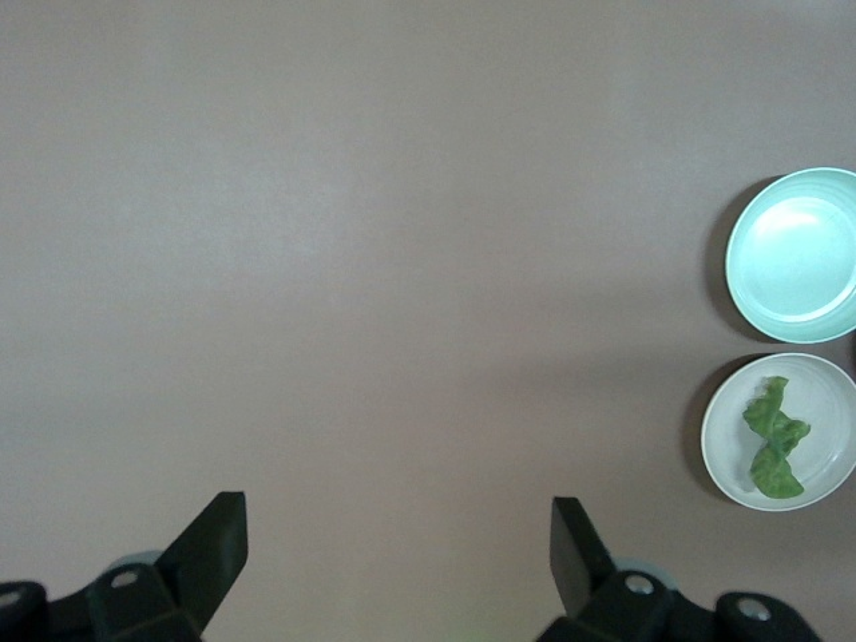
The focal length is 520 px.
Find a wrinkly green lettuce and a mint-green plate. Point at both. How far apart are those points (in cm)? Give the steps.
Wrinkly green lettuce: pixel (771, 474), depth ~ 62.9 cm
Mint-green plate: pixel (792, 244), depth ~ 59.5 cm
Offset in the image plane ~ 27.6 cm
Depth offset = 62.9 - 59.5 = 3.4 cm
Total distance = sqrt(offset in the image plane**2 + depth offset**2) = sqrt(27.6**2 + 3.4**2) = 27.8 cm
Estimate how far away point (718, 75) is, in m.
0.574
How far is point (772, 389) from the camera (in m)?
0.620
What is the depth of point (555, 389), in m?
0.628
